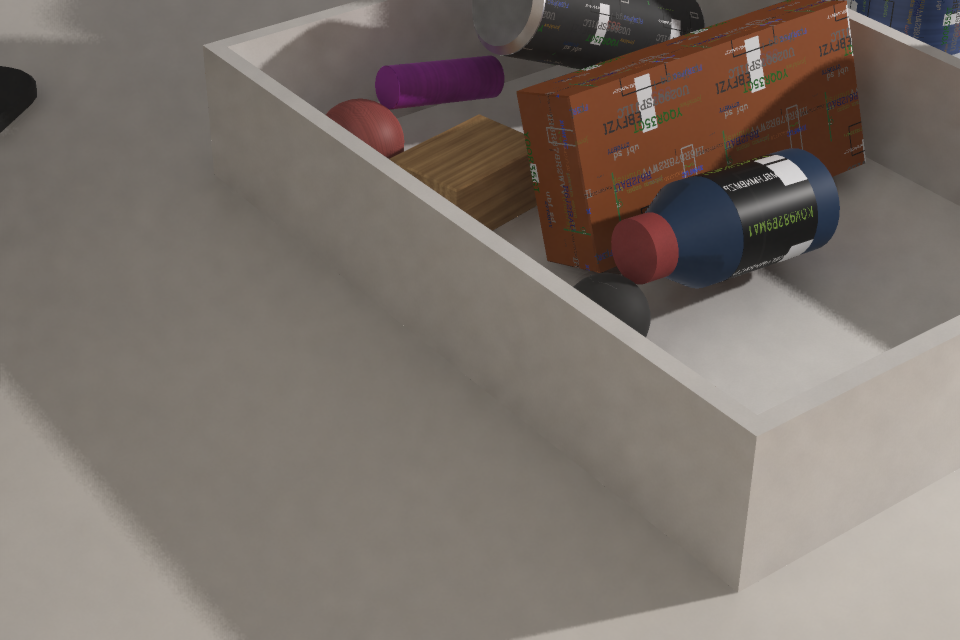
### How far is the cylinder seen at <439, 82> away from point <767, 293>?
about 20.8 centimeters

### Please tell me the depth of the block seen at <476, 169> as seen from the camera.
about 85.8 centimeters

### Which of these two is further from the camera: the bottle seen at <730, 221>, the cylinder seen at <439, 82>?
the cylinder

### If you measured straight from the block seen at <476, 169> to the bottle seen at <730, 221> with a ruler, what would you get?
about 14.3 centimeters

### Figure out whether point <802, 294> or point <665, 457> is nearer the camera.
point <665, 457>

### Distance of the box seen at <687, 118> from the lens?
about 83.6 centimeters

